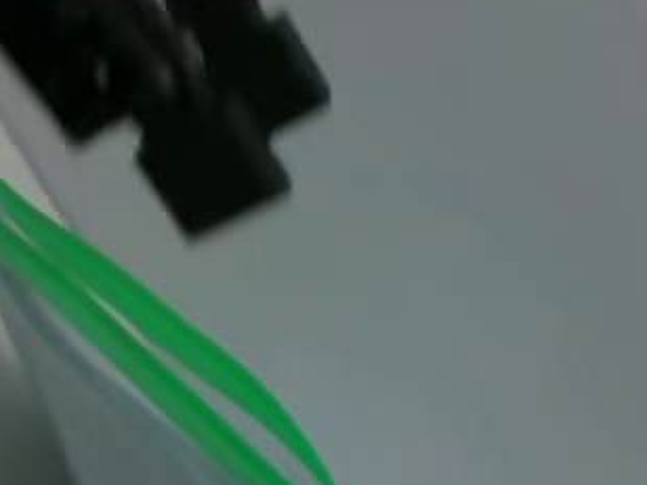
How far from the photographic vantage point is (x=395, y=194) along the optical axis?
1.576 ft

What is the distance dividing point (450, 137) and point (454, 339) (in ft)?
0.242

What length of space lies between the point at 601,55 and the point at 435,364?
0.122m

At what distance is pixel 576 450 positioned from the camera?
1.439 feet

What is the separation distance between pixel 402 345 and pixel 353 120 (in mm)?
88

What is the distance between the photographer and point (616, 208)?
0.445 m

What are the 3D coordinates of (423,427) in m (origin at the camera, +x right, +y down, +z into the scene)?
(0.036, 0.068, 0.467)

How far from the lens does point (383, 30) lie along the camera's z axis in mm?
490

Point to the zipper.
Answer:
[160,345]

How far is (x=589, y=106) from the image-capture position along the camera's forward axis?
0.453 meters

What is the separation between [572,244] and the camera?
0.449 meters

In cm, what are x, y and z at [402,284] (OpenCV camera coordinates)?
(2.9, 1.6, 47.6)

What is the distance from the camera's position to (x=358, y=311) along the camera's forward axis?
0.484 metres

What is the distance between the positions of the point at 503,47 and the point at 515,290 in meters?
0.088

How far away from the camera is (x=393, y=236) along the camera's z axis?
479 mm
